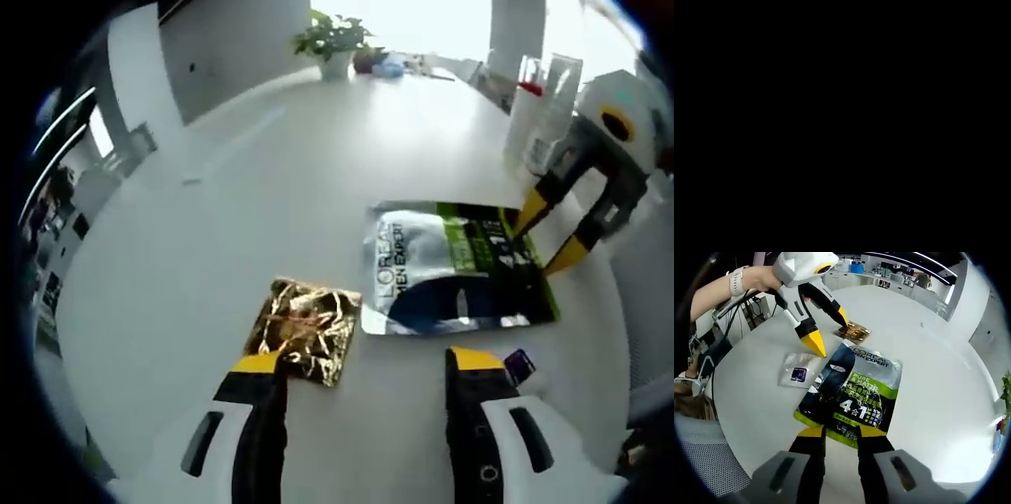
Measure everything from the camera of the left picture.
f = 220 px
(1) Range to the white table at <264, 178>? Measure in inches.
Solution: approx. 9.3 inches
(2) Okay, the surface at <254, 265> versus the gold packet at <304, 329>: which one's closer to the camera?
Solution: the gold packet at <304, 329>
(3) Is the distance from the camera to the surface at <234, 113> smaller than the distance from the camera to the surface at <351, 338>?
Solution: no
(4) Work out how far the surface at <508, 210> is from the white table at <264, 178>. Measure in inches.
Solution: approx. 10.7 inches
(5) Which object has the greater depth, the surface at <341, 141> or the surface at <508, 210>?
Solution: the surface at <341, 141>
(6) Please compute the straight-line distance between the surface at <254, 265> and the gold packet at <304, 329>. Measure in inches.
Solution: approx. 2.8 inches
